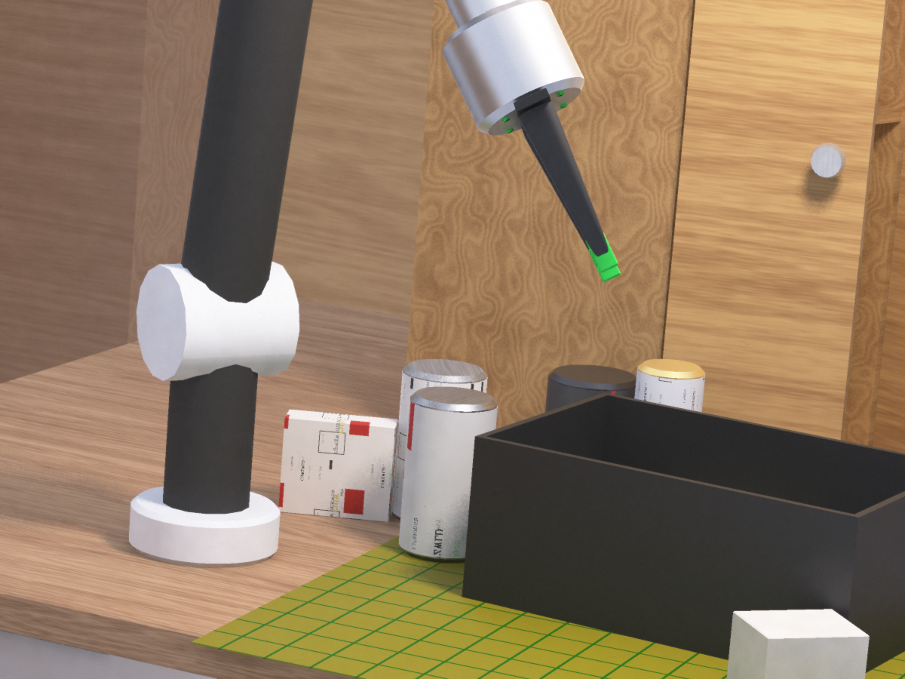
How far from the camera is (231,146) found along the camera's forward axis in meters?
2.514

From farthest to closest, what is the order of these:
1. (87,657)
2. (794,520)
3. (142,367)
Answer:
(87,657)
(142,367)
(794,520)

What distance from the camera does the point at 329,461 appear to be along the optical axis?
2735 millimetres

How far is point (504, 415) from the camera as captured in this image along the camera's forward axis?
9.678 ft

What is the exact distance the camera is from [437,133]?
9.739 feet

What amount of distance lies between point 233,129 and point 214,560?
12.55 inches

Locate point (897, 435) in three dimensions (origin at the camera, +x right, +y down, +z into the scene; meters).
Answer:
(0.384, 0.083, 3.052)

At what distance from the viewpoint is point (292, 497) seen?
274.4 centimetres

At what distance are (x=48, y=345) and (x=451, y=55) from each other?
231.6 centimetres

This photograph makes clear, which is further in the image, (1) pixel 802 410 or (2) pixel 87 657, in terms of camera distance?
(2) pixel 87 657

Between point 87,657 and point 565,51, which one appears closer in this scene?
point 565,51

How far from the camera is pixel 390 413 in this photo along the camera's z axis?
310.1 centimetres

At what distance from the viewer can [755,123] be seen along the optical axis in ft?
9.065

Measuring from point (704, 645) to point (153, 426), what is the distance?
2.279 feet

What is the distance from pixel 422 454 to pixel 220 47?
34.8cm

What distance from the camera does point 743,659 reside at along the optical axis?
2.363 meters

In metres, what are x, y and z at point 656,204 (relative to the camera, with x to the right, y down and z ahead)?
(0.163, -0.108, 2.815)
